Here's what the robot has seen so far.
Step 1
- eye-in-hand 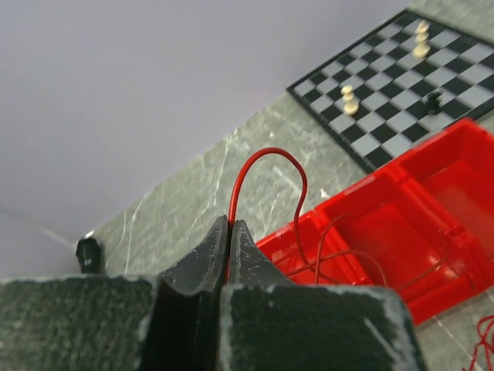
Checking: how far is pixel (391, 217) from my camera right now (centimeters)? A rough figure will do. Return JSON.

{"answer_cm": 45}

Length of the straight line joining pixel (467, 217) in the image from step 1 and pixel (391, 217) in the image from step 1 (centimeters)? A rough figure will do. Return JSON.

{"answer_cm": 9}

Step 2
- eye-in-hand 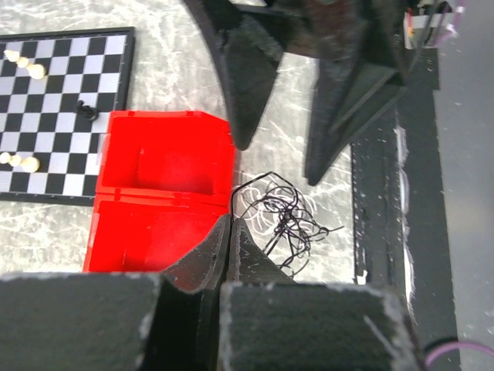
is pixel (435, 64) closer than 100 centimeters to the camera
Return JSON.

{"answer": true}

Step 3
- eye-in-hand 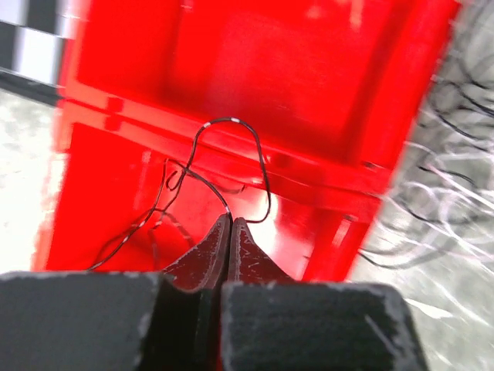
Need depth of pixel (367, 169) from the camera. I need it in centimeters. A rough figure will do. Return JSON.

{"answer_cm": 15}

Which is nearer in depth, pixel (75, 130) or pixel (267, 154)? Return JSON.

{"answer": "pixel (267, 154)"}

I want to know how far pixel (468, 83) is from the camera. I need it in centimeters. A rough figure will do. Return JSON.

{"answer_cm": 18}

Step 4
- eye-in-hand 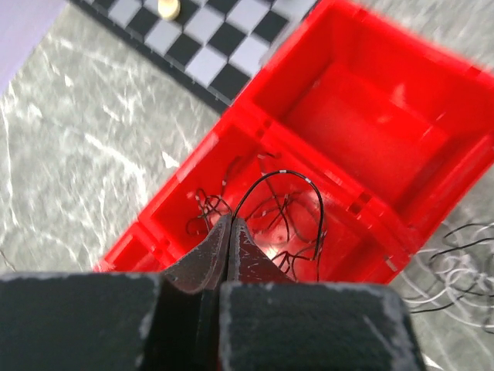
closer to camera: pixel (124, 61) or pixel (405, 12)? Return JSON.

{"answer": "pixel (405, 12)"}

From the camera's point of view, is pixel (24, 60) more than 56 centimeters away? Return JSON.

{"answer": false}

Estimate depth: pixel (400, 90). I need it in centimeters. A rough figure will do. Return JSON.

{"answer_cm": 27}

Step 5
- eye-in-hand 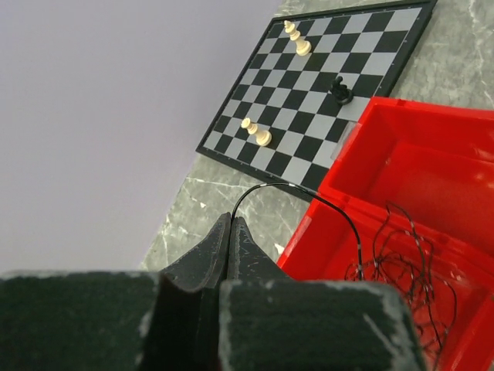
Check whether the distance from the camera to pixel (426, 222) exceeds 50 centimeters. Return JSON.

{"answer": false}

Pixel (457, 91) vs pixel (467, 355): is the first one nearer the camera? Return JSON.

{"answer": false}

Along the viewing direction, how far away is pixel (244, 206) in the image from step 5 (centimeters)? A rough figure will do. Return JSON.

{"answer_cm": 49}

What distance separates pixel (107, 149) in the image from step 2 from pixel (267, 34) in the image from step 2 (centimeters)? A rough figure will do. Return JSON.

{"answer_cm": 31}

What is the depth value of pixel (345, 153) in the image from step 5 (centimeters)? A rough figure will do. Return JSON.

{"answer_cm": 32}

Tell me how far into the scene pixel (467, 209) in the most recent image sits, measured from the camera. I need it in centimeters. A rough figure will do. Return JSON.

{"answer_cm": 29}

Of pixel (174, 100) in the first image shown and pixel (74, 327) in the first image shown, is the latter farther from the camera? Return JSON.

{"answer": false}

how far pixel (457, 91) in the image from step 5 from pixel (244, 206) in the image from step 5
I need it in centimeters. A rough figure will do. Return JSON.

{"answer_cm": 32}

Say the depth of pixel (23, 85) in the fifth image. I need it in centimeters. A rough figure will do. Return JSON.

{"answer_cm": 42}

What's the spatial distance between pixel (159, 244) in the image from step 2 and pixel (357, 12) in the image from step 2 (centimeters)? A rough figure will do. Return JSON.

{"answer_cm": 43}

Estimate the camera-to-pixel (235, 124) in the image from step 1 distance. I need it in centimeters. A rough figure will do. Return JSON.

{"answer_cm": 71}

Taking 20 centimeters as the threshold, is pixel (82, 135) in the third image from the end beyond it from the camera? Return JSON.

{"answer": false}

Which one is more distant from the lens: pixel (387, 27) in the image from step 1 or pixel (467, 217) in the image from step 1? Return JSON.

{"answer": "pixel (387, 27) in the image from step 1"}

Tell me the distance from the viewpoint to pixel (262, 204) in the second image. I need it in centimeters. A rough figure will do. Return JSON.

{"answer_cm": 45}

